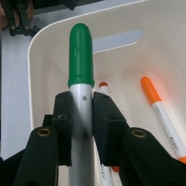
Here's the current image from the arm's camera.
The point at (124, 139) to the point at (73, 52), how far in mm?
74

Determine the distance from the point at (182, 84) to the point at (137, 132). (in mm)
197

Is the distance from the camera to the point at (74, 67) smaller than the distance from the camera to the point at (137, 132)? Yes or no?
No.

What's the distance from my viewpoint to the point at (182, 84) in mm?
243

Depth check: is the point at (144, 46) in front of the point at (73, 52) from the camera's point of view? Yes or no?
No.

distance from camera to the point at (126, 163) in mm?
70

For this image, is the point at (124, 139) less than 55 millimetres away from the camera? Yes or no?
No.

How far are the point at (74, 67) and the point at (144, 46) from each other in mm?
153

